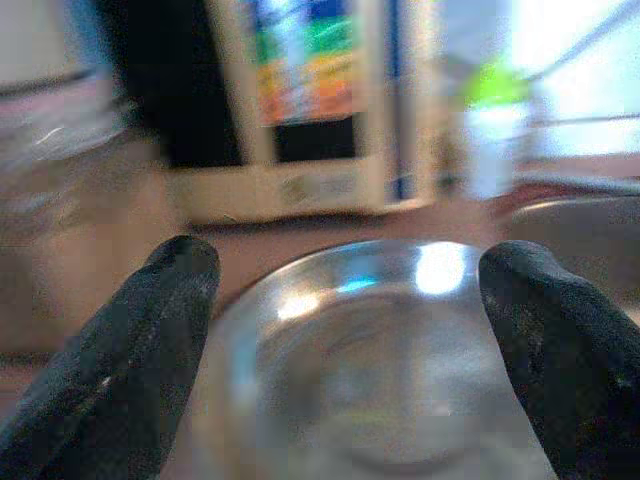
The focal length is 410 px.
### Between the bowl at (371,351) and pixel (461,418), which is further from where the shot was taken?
the bowl at (371,351)

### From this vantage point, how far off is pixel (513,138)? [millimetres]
320 mm

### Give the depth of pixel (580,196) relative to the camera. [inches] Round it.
14 in

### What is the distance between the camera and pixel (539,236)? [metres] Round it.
0.33 m

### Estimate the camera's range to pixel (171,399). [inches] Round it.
3 in

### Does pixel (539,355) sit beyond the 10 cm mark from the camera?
no

